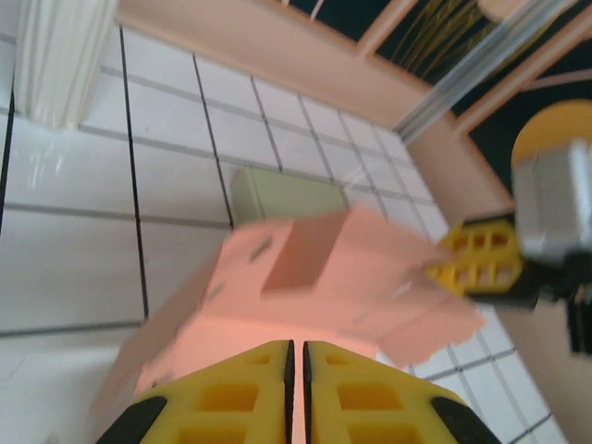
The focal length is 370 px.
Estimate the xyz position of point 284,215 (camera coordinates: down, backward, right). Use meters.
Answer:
(-0.009, -0.393, -0.011)

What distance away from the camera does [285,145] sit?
543mm

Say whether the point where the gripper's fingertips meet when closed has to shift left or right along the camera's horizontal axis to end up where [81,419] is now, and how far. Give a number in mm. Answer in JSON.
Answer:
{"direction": "left", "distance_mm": 138}

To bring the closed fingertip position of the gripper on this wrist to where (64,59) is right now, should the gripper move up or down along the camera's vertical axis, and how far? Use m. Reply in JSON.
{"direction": "up", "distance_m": 0.162}

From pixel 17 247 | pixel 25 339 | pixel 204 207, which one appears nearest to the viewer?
pixel 25 339

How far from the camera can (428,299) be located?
0.289 m

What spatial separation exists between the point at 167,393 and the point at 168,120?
0.414 meters

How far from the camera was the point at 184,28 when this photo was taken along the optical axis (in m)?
0.533

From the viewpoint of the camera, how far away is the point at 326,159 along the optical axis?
1.949 feet

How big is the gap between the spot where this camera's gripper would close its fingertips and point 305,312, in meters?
0.201

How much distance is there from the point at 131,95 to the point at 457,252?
0.381 m

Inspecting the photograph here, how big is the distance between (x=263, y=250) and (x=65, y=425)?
172 mm

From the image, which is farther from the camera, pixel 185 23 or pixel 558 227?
pixel 185 23

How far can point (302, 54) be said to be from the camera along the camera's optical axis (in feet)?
2.073

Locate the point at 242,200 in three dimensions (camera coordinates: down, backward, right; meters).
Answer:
(-0.026, -0.398, -0.056)

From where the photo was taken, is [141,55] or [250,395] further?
[141,55]

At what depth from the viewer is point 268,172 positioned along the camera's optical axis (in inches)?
16.46

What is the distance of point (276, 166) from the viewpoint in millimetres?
503

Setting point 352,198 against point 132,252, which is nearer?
point 132,252

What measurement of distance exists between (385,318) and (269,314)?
0.102 m

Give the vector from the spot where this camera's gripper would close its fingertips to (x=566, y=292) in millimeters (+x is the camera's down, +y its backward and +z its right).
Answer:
(0, -86, 134)

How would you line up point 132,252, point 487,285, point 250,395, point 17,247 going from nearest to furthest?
point 250,395 → point 487,285 → point 17,247 → point 132,252

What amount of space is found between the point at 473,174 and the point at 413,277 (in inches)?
23.20

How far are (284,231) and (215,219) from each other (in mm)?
220

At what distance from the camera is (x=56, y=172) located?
31.4 cm

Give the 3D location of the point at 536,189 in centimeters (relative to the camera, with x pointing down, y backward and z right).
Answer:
(-1.4, -14.6, 9.8)

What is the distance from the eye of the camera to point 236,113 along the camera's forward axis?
51.6 cm
